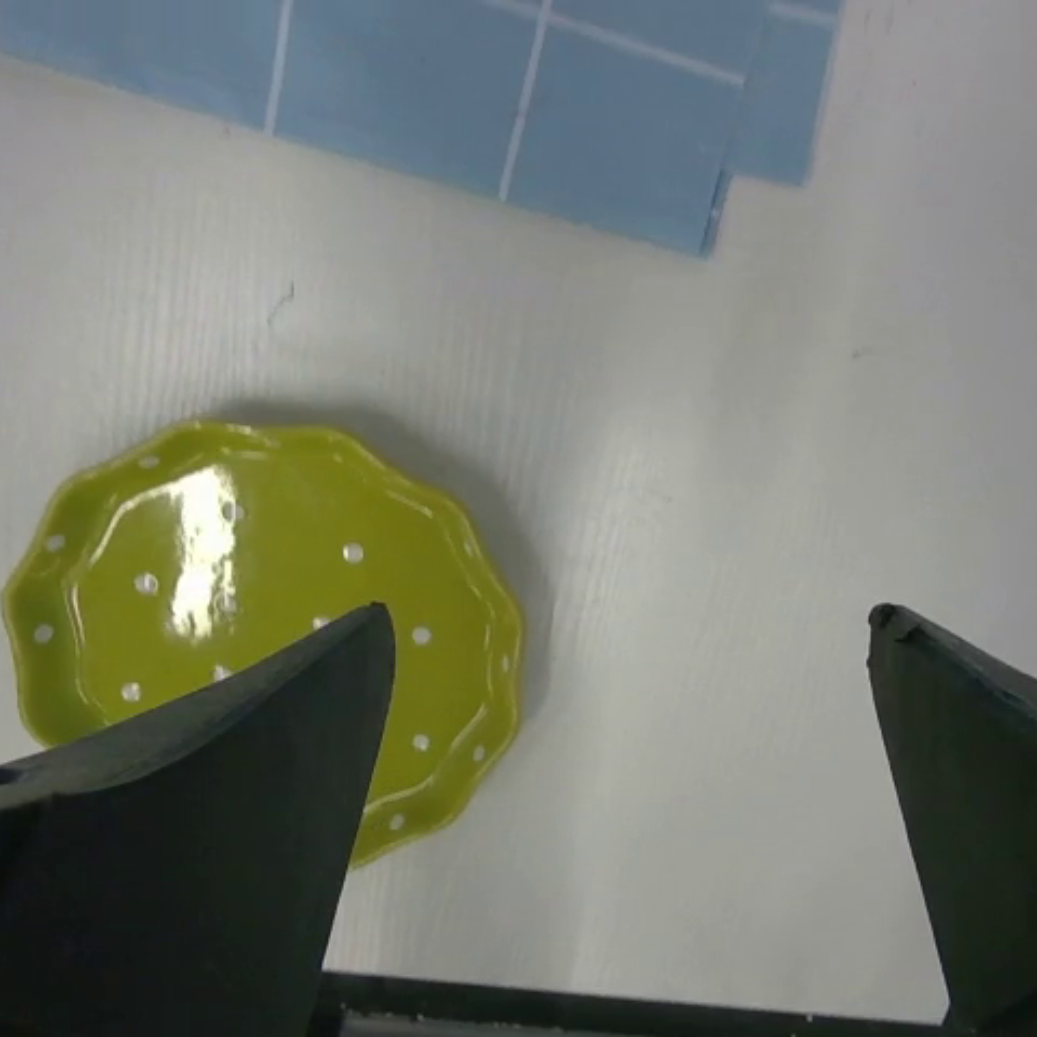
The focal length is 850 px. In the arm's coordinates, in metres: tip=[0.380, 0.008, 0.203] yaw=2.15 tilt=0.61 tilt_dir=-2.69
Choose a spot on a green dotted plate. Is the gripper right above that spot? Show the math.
Green dotted plate: pixel (191, 556)
Where the gripper would land: (590, 428)
Offset right in the image ≈ -0.157 m
Offset up in the image ≈ -0.046 m
Image right, in the arm's axes = (cos(yaw), sin(yaw)) = (cos(2.15), sin(2.15)) = (-0.547, 0.837)
Image up, in the arm's axes = (-sin(yaw), cos(yaw)) = (-0.837, -0.547)
Move = offset right · image right + offset up · image up = -0.157 · (-0.547, 0.837) + (-0.046) · (-0.837, -0.547) = (0.124, -0.106) m
New position = tip + move = (0.380, 0.008) + (0.124, -0.106) = (0.504, -0.098) m
Distance to move = √(0.124² + (-0.106)²) = 0.163 m
Lined up (within 0.02 m)? 0.163 ≥ 0.02, so no
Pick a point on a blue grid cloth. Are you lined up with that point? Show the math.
Blue grid cloth: pixel (603, 113)
Where the gripper would land: (590, 428)
Offset right in the image ≈ 0.007 m
Offset up in the image ≈ 0.114 m
Image right, in the arm's axes = (cos(yaw), sin(yaw)) = (cos(2.15), sin(2.15)) = (-0.547, 0.837)
Image up, in the arm's axes = (-sin(yaw), cos(yaw)) = (-0.837, -0.547)
Move = offset right · image right + offset up · image up = 0.007 · (-0.547, 0.837) + 0.114 · (-0.837, -0.547) = (-0.099, -0.056) m
New position = tip + move = (0.380, 0.008) + (-0.099, -0.056) = (0.281, -0.048) m
Distance to move = √((-0.099)² + (-0.056)²) = 0.114 m
Lined up (within 0.02 m)? 0.114 ≥ 0.02, so no
